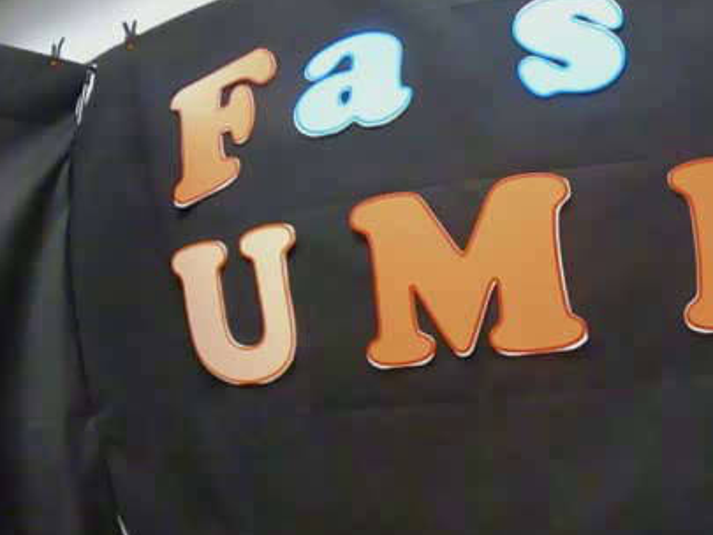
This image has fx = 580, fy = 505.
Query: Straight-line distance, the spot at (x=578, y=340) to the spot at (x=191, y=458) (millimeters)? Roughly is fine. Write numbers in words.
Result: Seven hundred ninety-seven millimetres.
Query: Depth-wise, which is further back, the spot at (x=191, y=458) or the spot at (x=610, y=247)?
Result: The spot at (x=191, y=458).
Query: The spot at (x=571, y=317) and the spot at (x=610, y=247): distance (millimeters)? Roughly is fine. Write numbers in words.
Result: One hundred thirty-six millimetres.
